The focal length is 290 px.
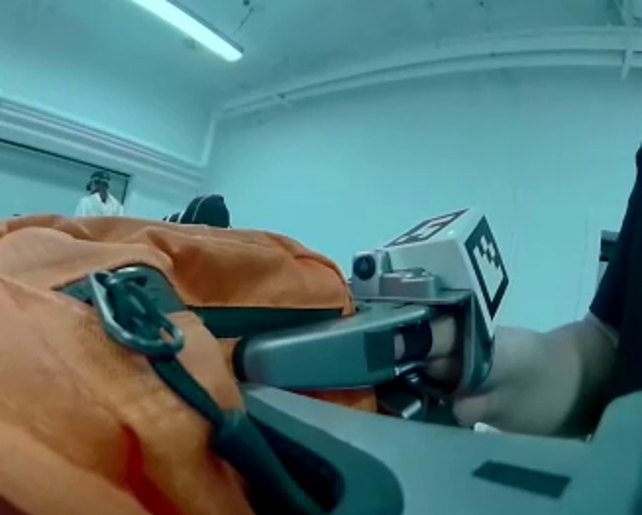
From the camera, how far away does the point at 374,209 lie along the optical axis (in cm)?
238.8

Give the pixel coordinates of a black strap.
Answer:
[213,411]

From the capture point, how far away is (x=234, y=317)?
11.9 centimetres

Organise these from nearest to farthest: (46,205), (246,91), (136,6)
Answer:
(136,6) → (46,205) → (246,91)

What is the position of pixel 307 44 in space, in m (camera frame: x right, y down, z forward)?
(-0.002, -2.040, 2.538)

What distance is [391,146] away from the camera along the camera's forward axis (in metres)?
2.394

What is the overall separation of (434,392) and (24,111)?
3.188m

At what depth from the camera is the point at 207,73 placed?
2772mm

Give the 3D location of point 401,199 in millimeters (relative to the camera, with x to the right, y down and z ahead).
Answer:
(615, -425, 2314)

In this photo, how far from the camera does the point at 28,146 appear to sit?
1904 mm

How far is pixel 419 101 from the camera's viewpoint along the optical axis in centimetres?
233.7

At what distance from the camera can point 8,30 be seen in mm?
1257

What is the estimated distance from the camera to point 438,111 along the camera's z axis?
7.446ft

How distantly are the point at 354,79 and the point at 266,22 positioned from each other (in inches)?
38.27

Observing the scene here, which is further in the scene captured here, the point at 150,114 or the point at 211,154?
the point at 211,154

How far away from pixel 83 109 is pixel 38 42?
863 mm

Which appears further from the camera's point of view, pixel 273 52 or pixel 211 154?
pixel 211 154

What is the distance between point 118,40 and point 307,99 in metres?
2.069
